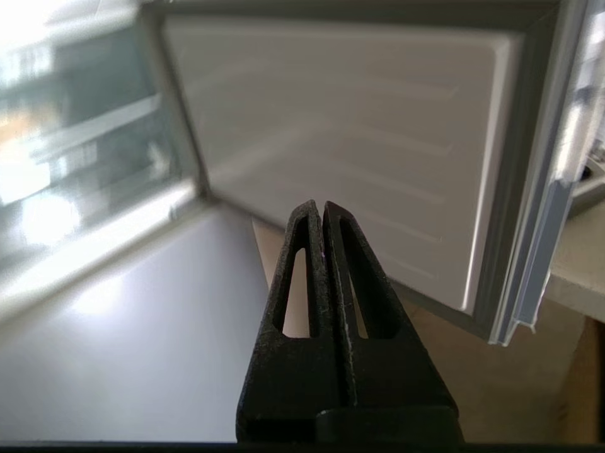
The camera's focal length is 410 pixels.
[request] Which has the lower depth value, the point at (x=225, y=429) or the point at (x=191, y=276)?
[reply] The point at (x=191, y=276).
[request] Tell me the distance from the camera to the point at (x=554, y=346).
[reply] 139.0cm.
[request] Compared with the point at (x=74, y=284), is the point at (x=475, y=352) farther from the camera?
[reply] Yes.
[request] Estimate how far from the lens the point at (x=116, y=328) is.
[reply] 74.9cm.
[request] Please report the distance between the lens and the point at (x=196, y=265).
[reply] 83.6cm.
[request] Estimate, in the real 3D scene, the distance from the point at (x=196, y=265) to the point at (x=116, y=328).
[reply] 19.1cm.
